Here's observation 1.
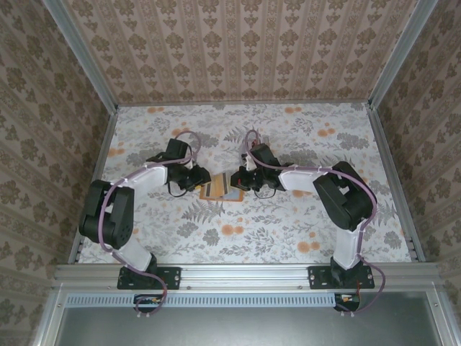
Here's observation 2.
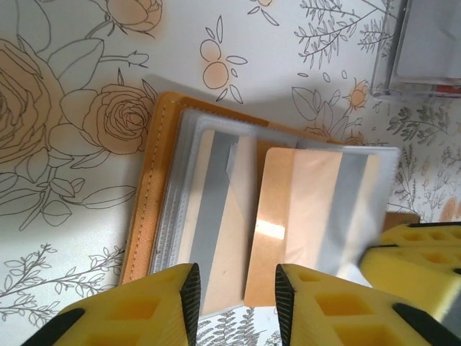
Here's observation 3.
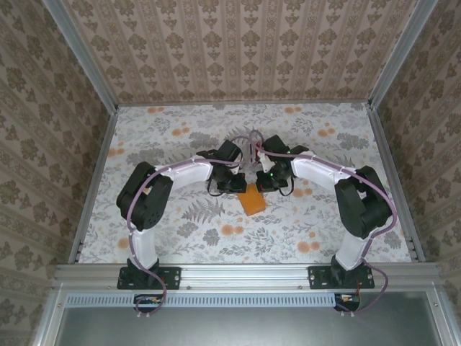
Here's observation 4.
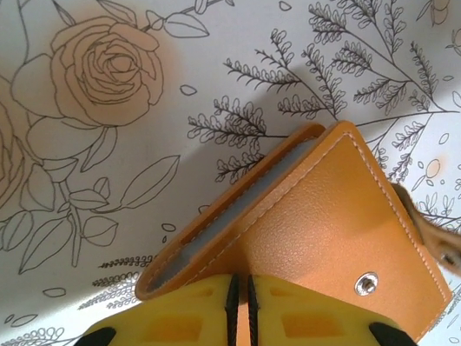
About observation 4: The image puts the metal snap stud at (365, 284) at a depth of eleven centimetres.
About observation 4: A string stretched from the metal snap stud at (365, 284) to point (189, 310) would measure seven centimetres.
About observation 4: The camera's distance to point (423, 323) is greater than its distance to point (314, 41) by three centimetres.
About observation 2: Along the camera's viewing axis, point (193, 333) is eight centimetres out.
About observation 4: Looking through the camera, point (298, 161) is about nine centimetres away.
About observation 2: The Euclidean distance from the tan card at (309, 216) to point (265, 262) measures three centimetres.
